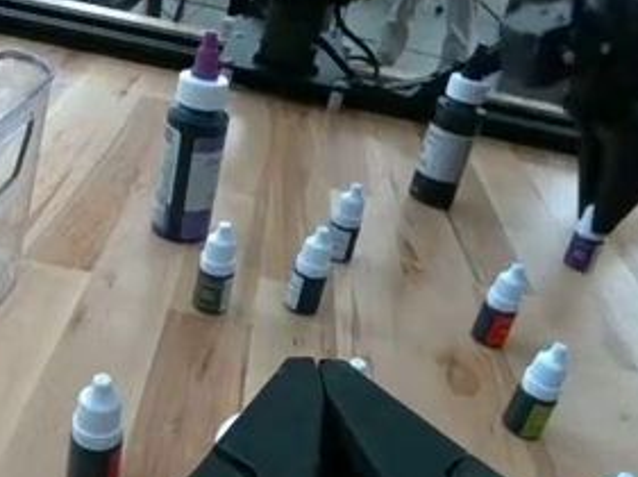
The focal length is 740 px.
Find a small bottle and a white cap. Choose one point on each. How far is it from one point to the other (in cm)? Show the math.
Small bottle: pixel (534, 398), depth ~ 33.1 cm
White cap: pixel (101, 400), depth ~ 25.0 cm
Gap across the image ~ 17.8 cm
Depth gap = 33.1 - 25.0 = 8.1 cm
Straight-line distance = sqrt(gap across the image**2 + depth gap**2) = sqrt(17.8**2 + 8.1**2) = 19.6 cm
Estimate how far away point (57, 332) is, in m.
0.340
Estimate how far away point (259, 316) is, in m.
0.383
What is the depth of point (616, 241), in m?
0.561
